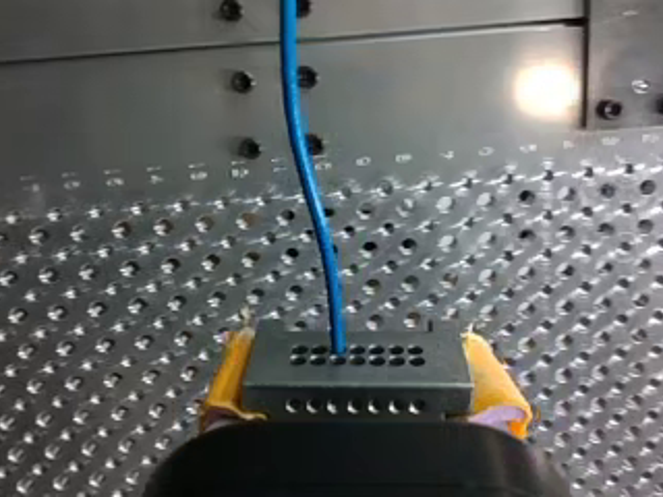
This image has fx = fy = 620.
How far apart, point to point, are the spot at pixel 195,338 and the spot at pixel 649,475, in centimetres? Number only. 27.1
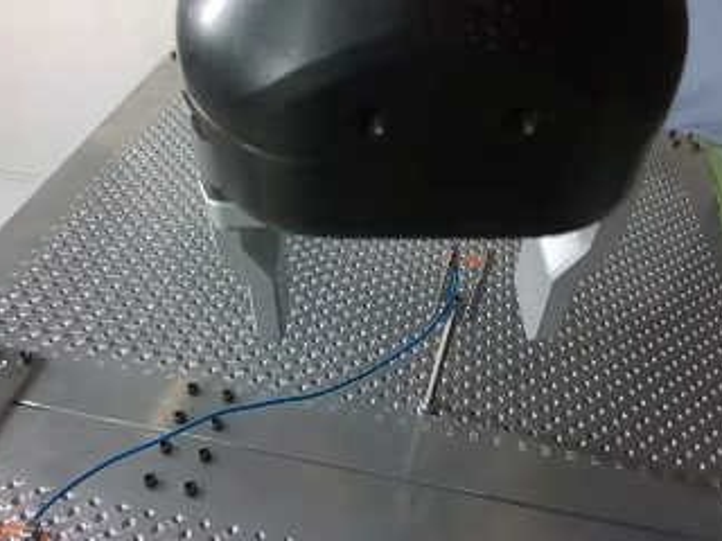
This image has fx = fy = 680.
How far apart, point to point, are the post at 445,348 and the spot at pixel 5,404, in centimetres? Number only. 34.7
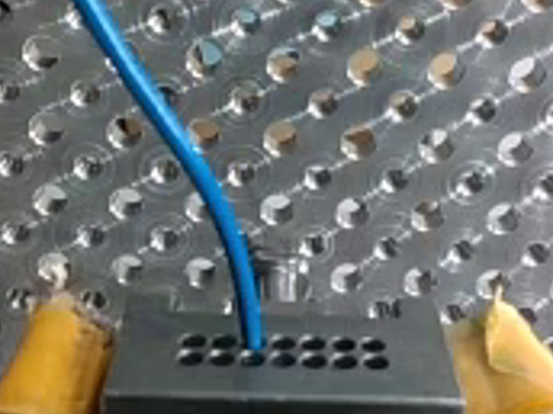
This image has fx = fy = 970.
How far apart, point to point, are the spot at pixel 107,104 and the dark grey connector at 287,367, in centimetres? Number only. 14.5
